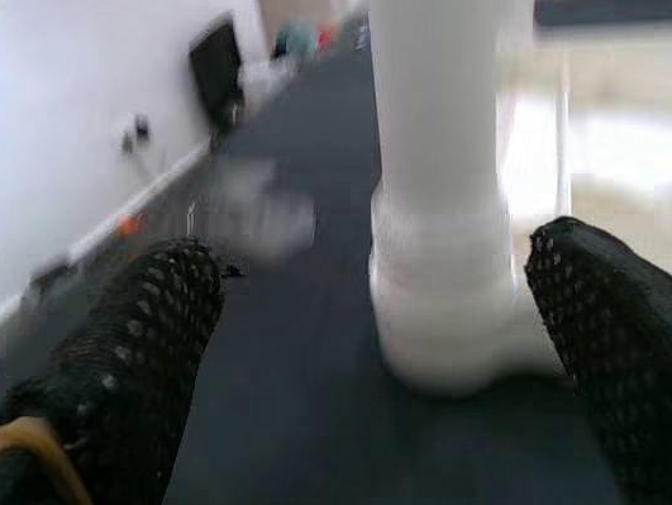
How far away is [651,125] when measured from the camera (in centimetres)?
31.4

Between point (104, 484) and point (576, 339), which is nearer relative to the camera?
point (104, 484)

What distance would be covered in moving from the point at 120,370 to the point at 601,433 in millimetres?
68

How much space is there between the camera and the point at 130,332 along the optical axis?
0.069 meters

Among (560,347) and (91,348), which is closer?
(91,348)

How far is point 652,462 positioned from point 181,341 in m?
0.067

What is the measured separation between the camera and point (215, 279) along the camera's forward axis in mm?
95

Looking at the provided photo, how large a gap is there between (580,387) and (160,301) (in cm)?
6.7

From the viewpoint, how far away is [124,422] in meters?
0.063

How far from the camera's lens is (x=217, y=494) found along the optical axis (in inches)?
5.77

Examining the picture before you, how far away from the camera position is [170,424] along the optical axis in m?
0.074

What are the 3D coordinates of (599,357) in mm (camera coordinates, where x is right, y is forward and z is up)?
(39, 77, -16)

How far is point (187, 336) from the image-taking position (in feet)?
0.271

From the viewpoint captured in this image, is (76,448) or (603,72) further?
(603,72)

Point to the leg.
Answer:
(439, 119)

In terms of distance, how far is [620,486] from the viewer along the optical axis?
0.238 feet

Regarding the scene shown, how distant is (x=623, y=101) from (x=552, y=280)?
29.7 cm

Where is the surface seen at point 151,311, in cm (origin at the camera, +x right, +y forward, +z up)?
(-2.6, 7.3, -0.8)
